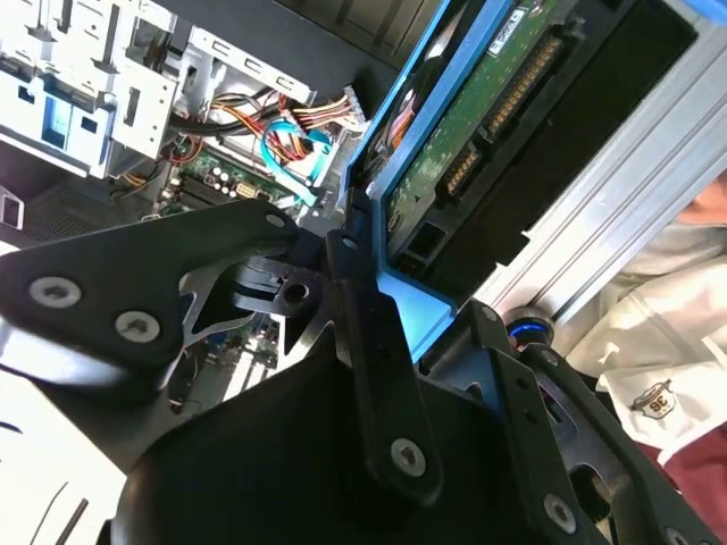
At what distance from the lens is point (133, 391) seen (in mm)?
67

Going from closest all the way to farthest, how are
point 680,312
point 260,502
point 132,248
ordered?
point 260,502, point 132,248, point 680,312

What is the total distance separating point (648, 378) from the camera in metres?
0.700

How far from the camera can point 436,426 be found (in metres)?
0.082

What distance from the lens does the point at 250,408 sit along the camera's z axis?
69mm

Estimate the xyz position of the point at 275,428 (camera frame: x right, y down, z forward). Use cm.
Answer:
(-1.3, 2.4, 6.8)

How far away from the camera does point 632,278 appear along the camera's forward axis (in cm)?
78.6

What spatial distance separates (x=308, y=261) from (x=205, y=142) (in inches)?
16.39

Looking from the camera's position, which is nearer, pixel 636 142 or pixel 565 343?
pixel 636 142

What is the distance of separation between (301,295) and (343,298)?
2.1 centimetres

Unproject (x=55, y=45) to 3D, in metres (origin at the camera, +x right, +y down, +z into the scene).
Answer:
(-0.202, -0.148, 0.292)

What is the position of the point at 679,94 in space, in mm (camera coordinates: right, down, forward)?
(308, -170, 431)

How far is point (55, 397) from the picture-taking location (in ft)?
0.210

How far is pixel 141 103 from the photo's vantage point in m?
0.309

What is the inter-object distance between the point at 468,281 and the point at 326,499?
8.5 cm

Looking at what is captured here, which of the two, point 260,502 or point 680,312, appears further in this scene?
point 680,312

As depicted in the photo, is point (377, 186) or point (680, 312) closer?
point (377, 186)

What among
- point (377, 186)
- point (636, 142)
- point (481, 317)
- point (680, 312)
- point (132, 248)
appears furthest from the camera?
point (680, 312)

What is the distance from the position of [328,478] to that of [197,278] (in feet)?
0.154

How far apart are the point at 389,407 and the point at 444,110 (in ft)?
0.330

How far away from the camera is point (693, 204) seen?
57.8cm

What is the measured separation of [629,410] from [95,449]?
792 mm

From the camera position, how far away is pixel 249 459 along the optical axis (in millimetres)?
62
